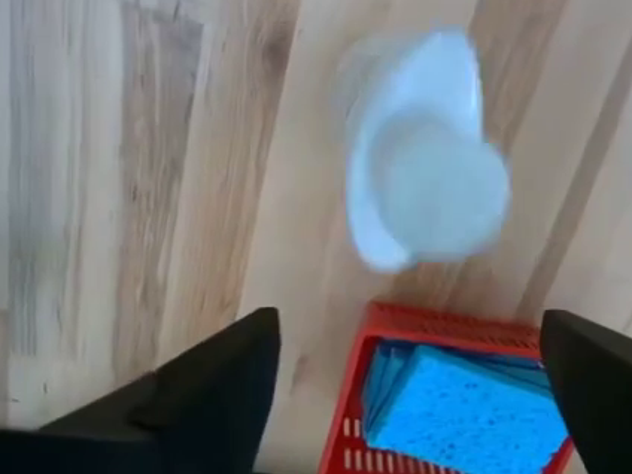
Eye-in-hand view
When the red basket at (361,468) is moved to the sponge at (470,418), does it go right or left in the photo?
right
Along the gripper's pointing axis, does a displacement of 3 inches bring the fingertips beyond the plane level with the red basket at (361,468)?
no
